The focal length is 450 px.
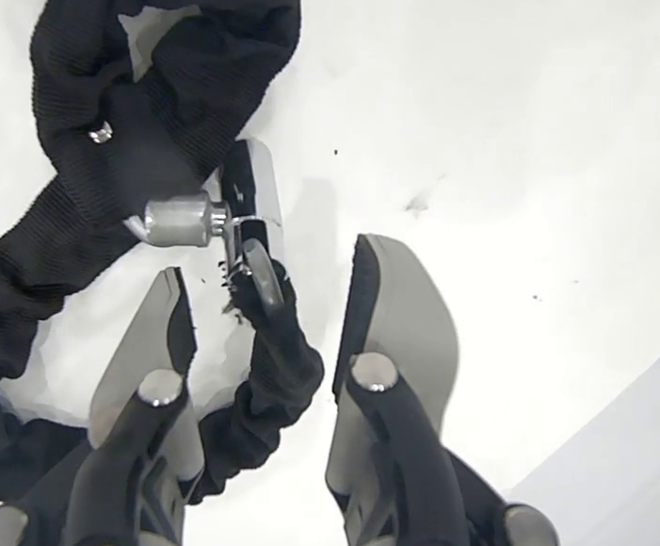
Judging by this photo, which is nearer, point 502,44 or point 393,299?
point 393,299

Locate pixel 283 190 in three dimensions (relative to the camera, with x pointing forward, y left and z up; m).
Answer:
(0.169, 0.017, 0.030)

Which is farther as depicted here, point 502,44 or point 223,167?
point 502,44

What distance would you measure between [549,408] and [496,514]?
8.77 inches

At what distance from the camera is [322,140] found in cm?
16.4

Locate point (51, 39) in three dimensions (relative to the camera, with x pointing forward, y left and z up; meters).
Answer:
(0.111, 0.071, 0.060)

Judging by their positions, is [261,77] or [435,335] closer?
[435,335]

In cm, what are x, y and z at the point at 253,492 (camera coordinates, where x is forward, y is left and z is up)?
(23.7, 4.0, -11.7)

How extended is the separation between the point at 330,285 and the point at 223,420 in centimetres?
7.3

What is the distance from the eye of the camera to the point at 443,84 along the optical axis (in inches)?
6.61

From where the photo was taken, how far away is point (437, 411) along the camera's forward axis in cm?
8.8

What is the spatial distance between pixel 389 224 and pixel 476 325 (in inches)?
2.97

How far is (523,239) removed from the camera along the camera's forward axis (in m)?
0.209

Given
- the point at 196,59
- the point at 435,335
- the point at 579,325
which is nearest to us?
the point at 435,335

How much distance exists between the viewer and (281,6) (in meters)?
0.125

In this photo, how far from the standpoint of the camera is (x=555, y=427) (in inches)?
10.92

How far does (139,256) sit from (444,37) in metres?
0.134

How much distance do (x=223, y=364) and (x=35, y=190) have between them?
100mm

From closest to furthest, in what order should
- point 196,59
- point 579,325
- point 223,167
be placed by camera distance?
point 196,59 < point 223,167 < point 579,325

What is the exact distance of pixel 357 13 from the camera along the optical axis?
14.9 centimetres

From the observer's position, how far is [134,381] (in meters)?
0.085

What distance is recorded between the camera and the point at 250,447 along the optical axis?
0.188 metres
